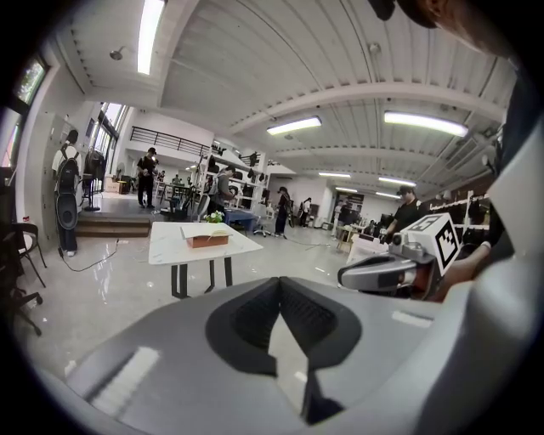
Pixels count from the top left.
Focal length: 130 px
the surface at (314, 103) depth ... 1.6 metres
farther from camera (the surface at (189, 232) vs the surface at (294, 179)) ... the surface at (294, 179)
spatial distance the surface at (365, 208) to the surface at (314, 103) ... 5.5 metres
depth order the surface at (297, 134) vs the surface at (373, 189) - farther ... the surface at (373, 189)
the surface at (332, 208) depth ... 5.8 metres
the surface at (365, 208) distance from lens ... 5.4 metres
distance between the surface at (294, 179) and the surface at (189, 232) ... 5.7 metres
